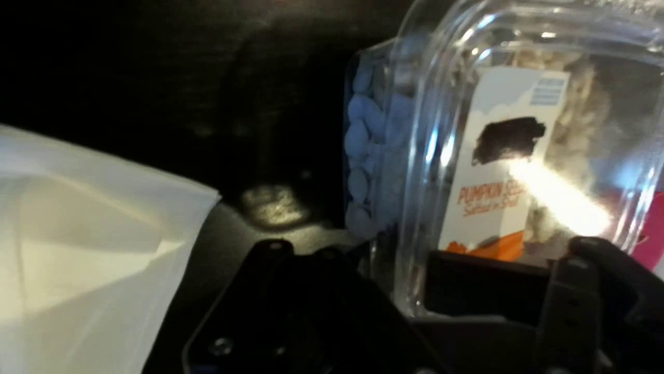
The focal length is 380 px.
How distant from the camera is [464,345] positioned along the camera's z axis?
0.087 m

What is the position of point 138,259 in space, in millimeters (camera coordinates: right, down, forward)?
(-72, 26, 140)

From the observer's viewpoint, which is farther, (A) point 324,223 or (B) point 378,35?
(A) point 324,223

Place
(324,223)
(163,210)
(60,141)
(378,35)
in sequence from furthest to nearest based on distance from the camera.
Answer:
(324,223)
(378,35)
(163,210)
(60,141)

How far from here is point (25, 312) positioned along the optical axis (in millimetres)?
115

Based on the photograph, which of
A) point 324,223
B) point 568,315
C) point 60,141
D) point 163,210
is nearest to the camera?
point 568,315

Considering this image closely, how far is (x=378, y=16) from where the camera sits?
165mm

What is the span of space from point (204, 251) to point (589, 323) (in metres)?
0.134

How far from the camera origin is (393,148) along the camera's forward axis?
133mm

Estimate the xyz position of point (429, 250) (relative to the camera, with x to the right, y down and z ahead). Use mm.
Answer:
(35, 22, 138)

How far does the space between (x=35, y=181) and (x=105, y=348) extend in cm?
7.4

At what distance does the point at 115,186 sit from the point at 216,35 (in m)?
0.061

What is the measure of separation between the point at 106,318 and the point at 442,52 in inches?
5.96

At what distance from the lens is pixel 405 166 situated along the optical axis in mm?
131

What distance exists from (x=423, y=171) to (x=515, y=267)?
4.1 cm

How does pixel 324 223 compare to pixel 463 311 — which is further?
pixel 324 223

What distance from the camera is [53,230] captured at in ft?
0.379

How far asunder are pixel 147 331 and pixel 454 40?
15.9cm

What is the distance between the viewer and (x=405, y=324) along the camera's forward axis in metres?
0.085

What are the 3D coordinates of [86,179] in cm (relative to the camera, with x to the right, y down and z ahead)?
(-7.7, -0.3, 11.9)

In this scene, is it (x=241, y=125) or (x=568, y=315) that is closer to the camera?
(x=568, y=315)

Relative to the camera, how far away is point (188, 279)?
0.522 ft

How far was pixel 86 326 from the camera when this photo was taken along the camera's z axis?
13.7 centimetres
